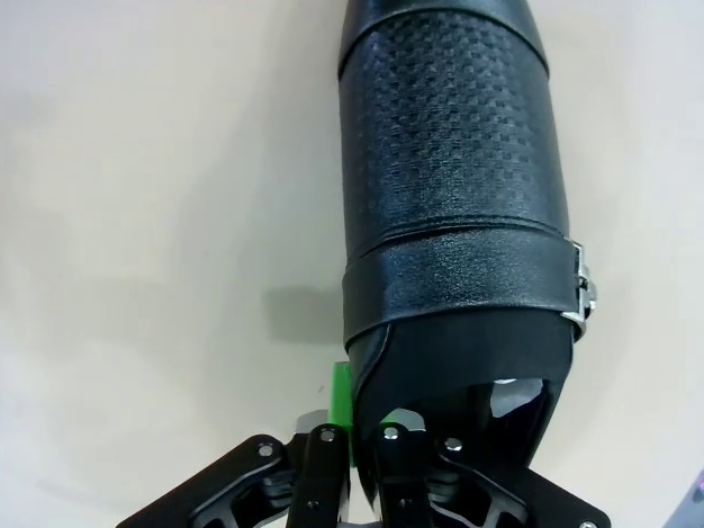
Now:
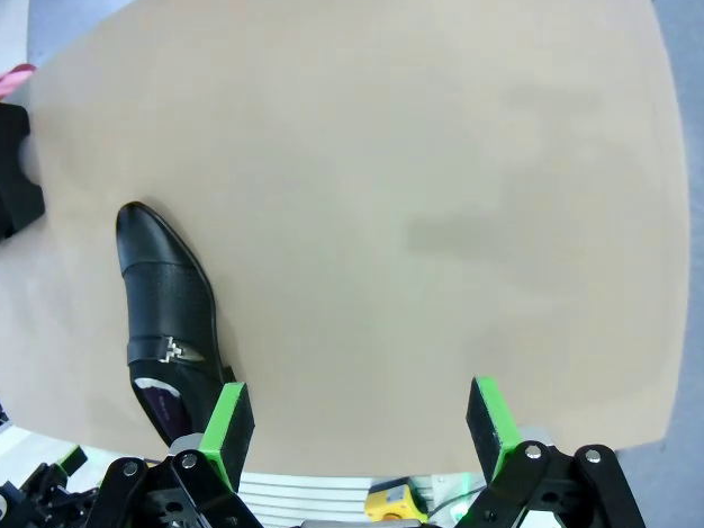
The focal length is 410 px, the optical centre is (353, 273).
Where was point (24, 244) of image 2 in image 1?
out of view
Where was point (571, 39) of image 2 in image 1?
out of view
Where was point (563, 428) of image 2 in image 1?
out of view
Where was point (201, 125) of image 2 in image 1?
[167, 256]
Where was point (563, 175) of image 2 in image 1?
[665, 401]
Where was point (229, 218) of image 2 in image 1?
[214, 418]
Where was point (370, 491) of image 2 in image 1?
out of view
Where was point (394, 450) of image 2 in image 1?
out of view
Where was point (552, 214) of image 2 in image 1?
[637, 438]
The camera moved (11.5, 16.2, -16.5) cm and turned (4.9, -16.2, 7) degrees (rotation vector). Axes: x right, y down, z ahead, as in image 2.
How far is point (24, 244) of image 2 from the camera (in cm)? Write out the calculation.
Match in image 1: out of view, so can't triangulate
Estimated depth ≈ 47.6 cm
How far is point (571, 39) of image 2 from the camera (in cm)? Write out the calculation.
Match in image 1: out of view, so can't triangulate
Estimated depth ≈ 27.6 cm
